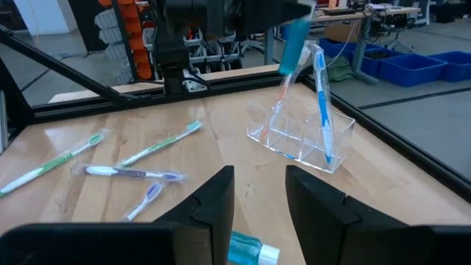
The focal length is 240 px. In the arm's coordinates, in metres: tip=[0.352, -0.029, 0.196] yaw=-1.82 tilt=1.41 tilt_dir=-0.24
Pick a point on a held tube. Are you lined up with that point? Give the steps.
Held tube: at (295, 45)
Going straight down, the gripper lands: below the image
Offset right in the image ≈ 0.065 m
Offset up in the image ≈ 0.230 m
Image right, in the arm's axes = (cos(yaw), sin(yaw)) = (cos(-1.82), sin(-1.82)) = (-0.247, -0.969)
Image up, in the arm's axes = (-sin(yaw), cos(yaw)) = (0.969, -0.247)
Move = offset right × image right + offset up × image up = 0.065 × (-0.247, -0.969) + 0.230 × (0.969, -0.247) = (0.207, -0.120) m
Target = tip + move = (0.352, -0.029) + (0.207, -0.120) = (0.559, -0.149) m
Length of the move = √(0.207² + (-0.120)²) = 0.239 m
Lined up (within 0.02 m)? 0.239 ≥ 0.02, so no
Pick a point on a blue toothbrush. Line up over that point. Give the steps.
Blue toothbrush: at (322, 103)
Going straight down, the gripper lands: below the image
Offset right in the image ≈ 0.123 m
Offset up in the image ≈ 0.271 m
Image right, in the arm's axes = (cos(yaw), sin(yaw)) = (cos(-1.82), sin(-1.82)) = (-0.247, -0.969)
Image up, in the arm's axes = (-sin(yaw), cos(yaw)) = (0.969, -0.247)
Move = offset right × image right + offset up × image up = 0.123 × (-0.247, -0.969) + 0.271 × (0.969, -0.247) = (0.232, -0.186) m
Target = tip + move = (0.352, -0.029) + (0.232, -0.186) = (0.584, -0.215) m
Length of the move = √(0.232² + (-0.186)²) = 0.297 m
Already lined up (within 0.02 m)? 0.297 ≥ 0.02, so no
